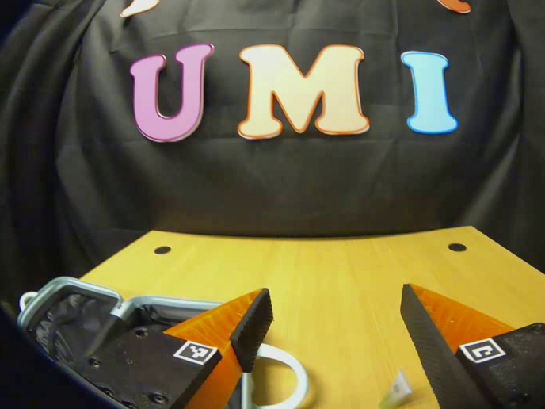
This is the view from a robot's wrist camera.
Judge whether point <215, 120> lies more than 1300 mm away from the camera.
1. Yes 2. No

2

Quick one: point <384, 276> or point <196, 189>, which is farther out from the camera?
1. point <384, 276> 2. point <196, 189>

2

Between point <485, 287> and point <215, 120>, what's the distance?
1. 1164 mm 2. 1726 mm 3. 785 mm

3

Between point <485, 287> and point <468, 228>, what's closest to the camera?
1. point <468, 228> 2. point <485, 287>

2

How distant is point <468, 228> from point <384, 276>?
1. 742 mm 2. 388 mm

2

